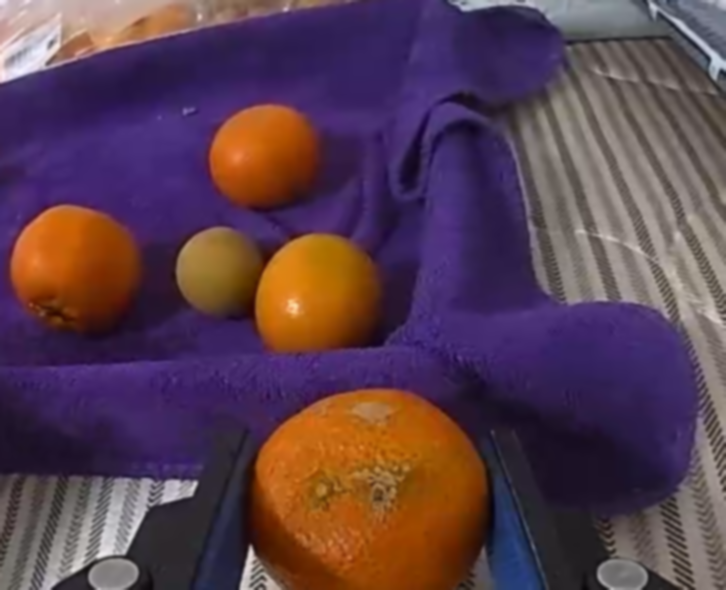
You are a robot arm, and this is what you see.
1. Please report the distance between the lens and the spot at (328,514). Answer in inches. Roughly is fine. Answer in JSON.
{"estimate_in": 4}
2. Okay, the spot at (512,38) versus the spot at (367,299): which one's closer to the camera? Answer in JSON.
{"estimate": "spot at (367,299)"}
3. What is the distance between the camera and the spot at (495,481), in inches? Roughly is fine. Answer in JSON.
{"estimate_in": 4}
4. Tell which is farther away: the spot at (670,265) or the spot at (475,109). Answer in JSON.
{"estimate": "spot at (475,109)"}
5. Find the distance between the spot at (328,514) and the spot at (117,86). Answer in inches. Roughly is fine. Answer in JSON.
{"estimate_in": 11}
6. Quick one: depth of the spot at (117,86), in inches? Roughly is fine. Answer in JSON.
{"estimate_in": 12}
